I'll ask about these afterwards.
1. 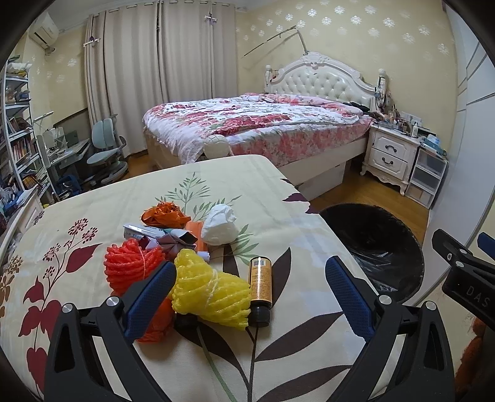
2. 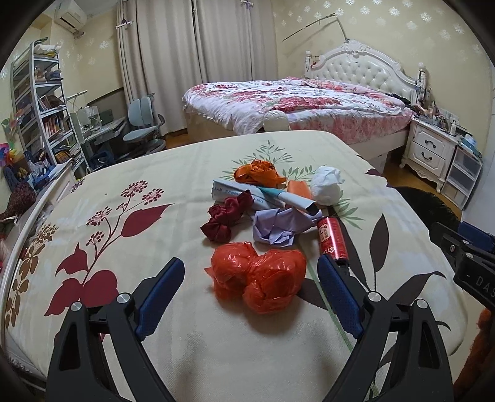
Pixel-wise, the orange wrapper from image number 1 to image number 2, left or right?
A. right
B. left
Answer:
A. right
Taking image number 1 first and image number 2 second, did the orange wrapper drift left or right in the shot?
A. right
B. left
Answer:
A. right
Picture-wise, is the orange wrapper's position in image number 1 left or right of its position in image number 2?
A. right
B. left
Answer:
B. left
